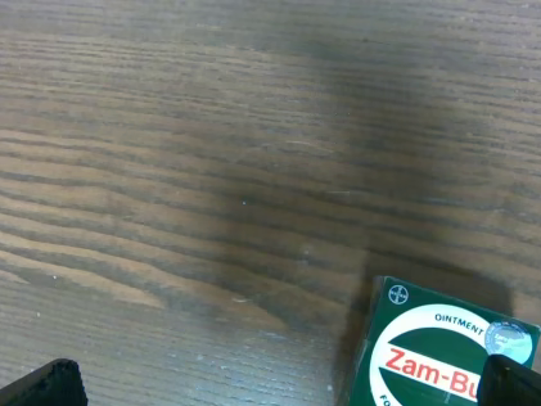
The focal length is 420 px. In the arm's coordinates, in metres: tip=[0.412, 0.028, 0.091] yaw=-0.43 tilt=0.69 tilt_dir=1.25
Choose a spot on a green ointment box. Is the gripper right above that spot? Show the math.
Green ointment box: pixel (434, 374)
Spot straight below the gripper: (285, 355)
Offset right in the picture ≈ 0.059 m
Offset up in the picture ≈ -0.005 m
Picture right, in the arm's axes = (cos(yaw), sin(yaw)) = (cos(-0.43), sin(-0.43)) = (0.909, -0.417)
Picture up, in the arm's axes = (-sin(yaw), cos(yaw)) = (0.417, 0.909)
Move = offset right × picture right + offset up × picture up = 0.059 × (0.909, -0.417) + (-0.005) × (0.417, 0.909) = (0.052, -0.029) m
Target = tip + move = (0.412, 0.028) + (0.052, -0.029) = (0.464, -0.001) m
Length of the move = √(0.052² + (-0.029)²) = 0.060 m
Lined up (within 0.02 m)? 0.060 ≥ 0.02, so no
